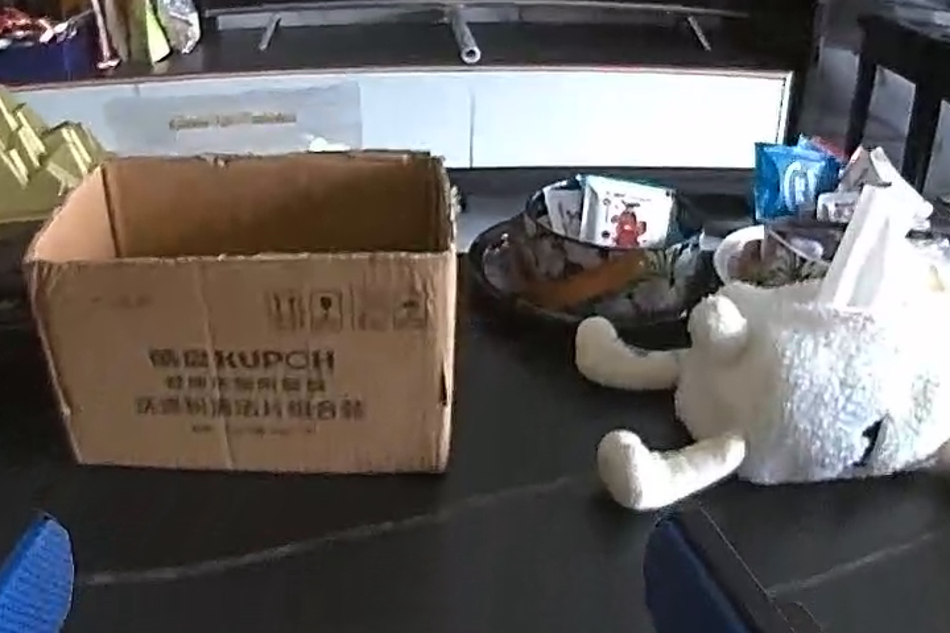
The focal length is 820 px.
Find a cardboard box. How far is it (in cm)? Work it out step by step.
Position in the image: (247, 314)
Endpoints: (34, 311), (455, 311)
Span in the image = 455 - 34 = 421 px
True span: about 23.4 cm
Depth = focal length * true span / span in the image = 820 * 23.4 / 421 = 45.6 cm
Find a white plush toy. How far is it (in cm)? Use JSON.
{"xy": [789, 387], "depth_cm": 42.0}
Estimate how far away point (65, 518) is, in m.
0.457
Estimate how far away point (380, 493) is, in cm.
47.4
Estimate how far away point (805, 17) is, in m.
1.433
